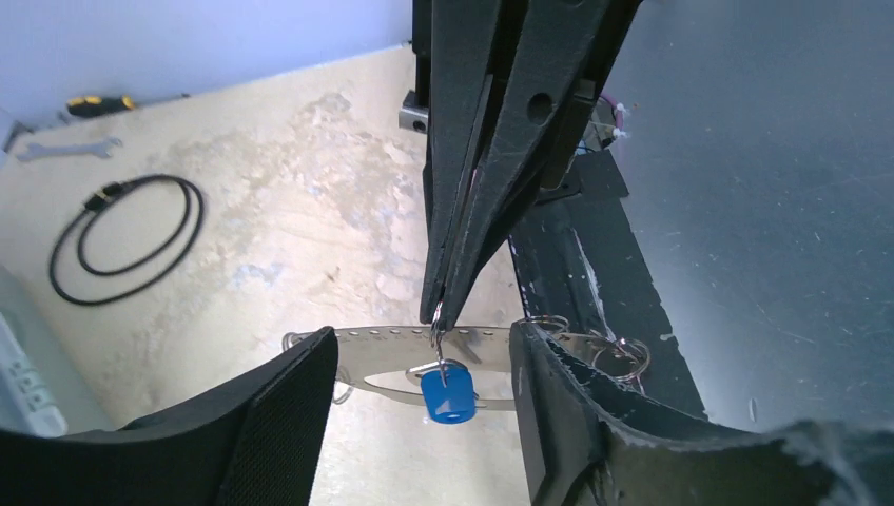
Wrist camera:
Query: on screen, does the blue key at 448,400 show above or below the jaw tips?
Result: below
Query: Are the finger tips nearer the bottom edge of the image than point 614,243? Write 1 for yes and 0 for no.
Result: 1
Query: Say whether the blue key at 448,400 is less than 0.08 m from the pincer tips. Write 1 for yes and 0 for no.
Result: 1
